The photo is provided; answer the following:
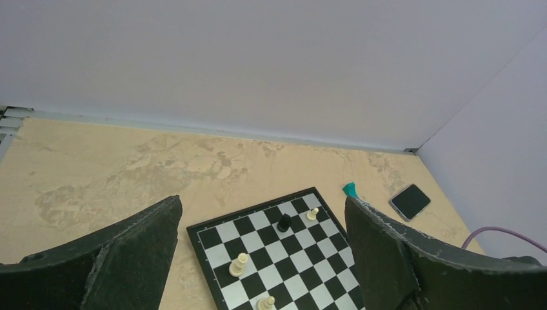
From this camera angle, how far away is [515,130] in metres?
0.74

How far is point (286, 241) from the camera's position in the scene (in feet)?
1.79

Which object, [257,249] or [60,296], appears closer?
[60,296]

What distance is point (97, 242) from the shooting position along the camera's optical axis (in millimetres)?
85

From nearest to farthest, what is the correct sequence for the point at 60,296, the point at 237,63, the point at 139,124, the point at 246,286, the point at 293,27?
the point at 60,296
the point at 246,286
the point at 293,27
the point at 237,63
the point at 139,124

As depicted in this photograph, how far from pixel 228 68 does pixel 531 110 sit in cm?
78.2

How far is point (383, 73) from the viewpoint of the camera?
70.3 centimetres

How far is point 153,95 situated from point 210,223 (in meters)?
0.32

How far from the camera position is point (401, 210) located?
29.44 inches

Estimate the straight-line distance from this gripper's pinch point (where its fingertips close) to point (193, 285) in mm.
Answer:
383

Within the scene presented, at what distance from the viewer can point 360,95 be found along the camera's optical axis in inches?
29.46

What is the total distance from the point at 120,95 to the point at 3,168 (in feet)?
0.77

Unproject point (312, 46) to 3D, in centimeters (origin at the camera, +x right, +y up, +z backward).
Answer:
(7.6, 24.2, -60.2)

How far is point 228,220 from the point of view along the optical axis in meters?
0.53

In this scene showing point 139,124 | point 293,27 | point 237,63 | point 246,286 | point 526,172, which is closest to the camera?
point 246,286

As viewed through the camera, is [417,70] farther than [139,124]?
Yes

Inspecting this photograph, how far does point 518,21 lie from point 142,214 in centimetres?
92.4

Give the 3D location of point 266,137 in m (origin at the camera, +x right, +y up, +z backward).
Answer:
(-0.030, 0.053, -0.763)

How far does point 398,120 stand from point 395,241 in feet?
2.82

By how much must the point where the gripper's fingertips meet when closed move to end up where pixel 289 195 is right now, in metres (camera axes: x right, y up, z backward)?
(0.035, -0.062, -0.481)

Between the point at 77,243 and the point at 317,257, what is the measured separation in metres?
0.51

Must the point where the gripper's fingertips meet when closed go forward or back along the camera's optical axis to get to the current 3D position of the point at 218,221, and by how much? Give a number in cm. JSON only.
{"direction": "forward", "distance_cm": 37.7}

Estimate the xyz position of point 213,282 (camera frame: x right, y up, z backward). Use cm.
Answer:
(-10.4, -20.4, -45.0)

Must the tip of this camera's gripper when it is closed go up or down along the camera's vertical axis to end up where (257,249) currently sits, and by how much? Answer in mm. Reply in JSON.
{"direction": "down", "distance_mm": 147}

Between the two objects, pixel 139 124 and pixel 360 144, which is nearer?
pixel 139 124

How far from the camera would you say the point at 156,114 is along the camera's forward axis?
2.135ft

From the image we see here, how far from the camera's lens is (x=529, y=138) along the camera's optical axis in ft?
2.35
